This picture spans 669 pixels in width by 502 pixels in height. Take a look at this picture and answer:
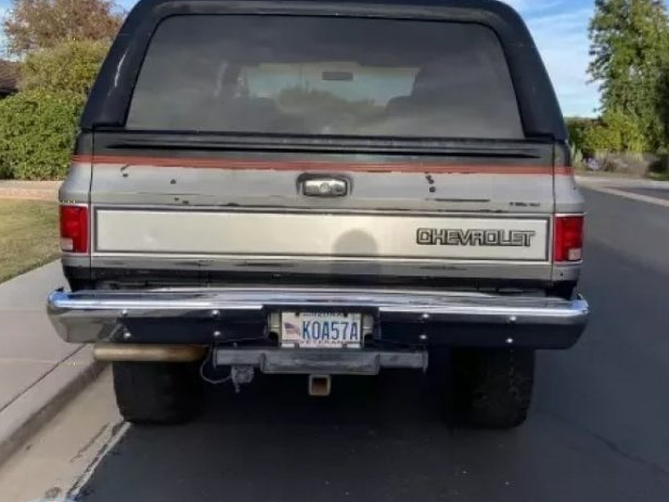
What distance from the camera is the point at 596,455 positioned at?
181 inches

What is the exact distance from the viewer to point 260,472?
169 inches

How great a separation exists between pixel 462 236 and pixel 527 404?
137cm

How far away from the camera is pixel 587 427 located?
5.02 meters

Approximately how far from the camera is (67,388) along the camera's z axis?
5300 mm

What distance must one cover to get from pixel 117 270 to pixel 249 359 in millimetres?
700

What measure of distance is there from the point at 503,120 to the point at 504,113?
0.14 ft

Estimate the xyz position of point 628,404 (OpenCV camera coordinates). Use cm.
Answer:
(188, 98, 546)

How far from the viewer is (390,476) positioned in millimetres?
4263

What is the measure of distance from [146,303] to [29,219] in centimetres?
960

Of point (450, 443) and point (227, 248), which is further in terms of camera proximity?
point (450, 443)

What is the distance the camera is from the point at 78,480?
4.18 meters

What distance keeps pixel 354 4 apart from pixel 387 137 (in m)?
0.78

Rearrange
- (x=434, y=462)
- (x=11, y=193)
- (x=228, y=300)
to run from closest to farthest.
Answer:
(x=228, y=300), (x=434, y=462), (x=11, y=193)

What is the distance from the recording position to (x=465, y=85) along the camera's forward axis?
413 centimetres

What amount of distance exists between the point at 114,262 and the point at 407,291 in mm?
1292

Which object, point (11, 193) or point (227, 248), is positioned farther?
point (11, 193)

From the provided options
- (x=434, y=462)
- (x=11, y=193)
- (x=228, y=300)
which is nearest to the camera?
(x=228, y=300)

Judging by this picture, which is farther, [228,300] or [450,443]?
[450,443]

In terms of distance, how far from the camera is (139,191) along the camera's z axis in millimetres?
3719

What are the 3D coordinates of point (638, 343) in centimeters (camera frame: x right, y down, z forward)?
(251, 76, 704)

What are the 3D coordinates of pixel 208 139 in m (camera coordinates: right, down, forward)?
(-0.55, -0.49, 3.75)

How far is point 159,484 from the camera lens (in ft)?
13.6
